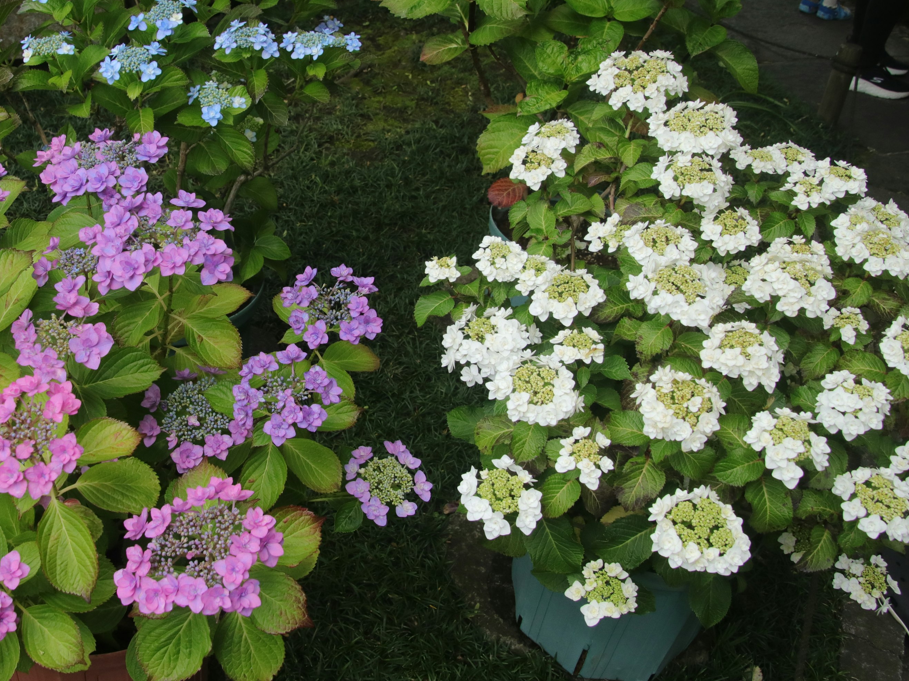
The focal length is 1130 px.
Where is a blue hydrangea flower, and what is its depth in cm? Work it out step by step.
Pixel: (318, 42)
Endpoints: (284, 44), (360, 41)
Size in the image = √((360 - 284)² + (44 - 41)²) = 76 px
True size ≈ 10.2 cm
Distance = focal length · true size / size in the image = 1130 · 10.2 / 76 = 151.7 cm
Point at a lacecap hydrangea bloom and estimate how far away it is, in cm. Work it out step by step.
Pixel: (199, 553)
Endpoints: (118, 587), (274, 521)
Size in the image = √((274 - 118)² + (587 - 521)²) = 169 px
True size ≈ 15.1 cm
Distance = focal length · true size / size in the image = 1130 · 15.1 / 169 = 101.0 cm
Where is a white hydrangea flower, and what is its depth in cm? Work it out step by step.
Pixel: (699, 532)
Endpoints: (652, 505), (748, 559)
Size in the image = √((748 - 652)² + (559 - 505)²) = 110 px
True size ≈ 11.4 cm
Distance = focal length · true size / size in the image = 1130 · 11.4 / 110 = 117.1 cm
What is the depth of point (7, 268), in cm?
109.5
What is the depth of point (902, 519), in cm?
118.4
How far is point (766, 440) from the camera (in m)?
1.182
